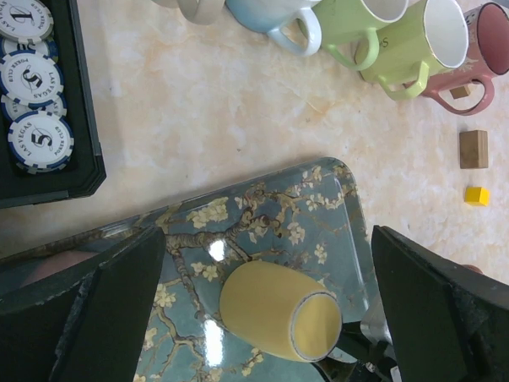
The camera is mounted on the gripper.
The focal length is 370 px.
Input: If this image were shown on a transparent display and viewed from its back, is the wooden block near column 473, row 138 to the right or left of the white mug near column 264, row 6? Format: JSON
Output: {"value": "left"}
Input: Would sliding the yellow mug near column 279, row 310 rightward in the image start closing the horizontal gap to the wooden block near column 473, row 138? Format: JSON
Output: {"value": "yes"}
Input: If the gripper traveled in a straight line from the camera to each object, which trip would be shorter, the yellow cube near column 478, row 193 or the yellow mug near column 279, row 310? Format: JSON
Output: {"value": "the yellow mug"}
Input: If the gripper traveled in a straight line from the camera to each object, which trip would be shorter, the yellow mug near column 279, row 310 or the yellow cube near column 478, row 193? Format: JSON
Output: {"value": "the yellow mug"}
